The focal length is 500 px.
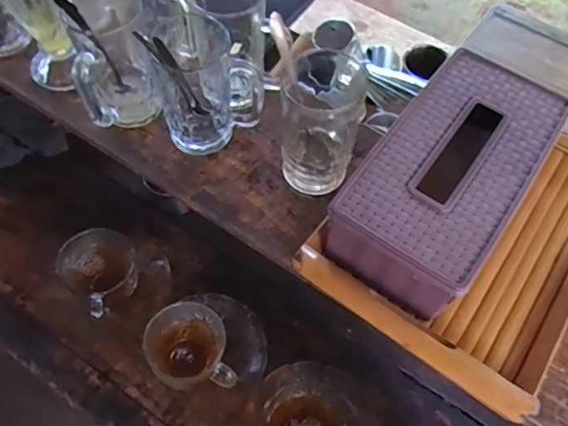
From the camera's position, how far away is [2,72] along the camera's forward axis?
0.60 m

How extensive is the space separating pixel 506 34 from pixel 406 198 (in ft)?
2.82

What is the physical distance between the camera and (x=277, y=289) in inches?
25.04

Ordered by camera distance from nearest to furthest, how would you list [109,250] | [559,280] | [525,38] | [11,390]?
[559,280], [109,250], [525,38], [11,390]

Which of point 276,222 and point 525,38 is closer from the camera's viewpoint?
point 276,222

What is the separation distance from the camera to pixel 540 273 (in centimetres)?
47.2

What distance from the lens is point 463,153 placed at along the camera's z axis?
0.43m

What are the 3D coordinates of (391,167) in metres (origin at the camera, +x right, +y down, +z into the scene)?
(0.089, -0.038, 0.420)

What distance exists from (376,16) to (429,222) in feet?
7.10

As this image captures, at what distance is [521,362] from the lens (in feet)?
1.40

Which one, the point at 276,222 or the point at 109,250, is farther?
the point at 109,250

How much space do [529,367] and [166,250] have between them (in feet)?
1.40

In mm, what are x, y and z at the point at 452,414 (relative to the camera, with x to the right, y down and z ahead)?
(187, 224, 554)

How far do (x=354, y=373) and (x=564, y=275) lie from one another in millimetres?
245

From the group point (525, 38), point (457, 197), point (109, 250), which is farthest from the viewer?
point (525, 38)

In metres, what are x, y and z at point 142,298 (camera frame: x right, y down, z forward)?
(-0.166, 0.101, 0.591)

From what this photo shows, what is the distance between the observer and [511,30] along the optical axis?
1.09m

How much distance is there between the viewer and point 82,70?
457 mm

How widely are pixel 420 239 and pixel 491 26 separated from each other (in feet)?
2.90

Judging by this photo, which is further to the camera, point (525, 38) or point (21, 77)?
point (525, 38)

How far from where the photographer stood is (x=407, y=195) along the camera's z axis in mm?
408

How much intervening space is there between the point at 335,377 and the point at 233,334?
4.95 inches

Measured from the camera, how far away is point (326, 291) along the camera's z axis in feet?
1.37
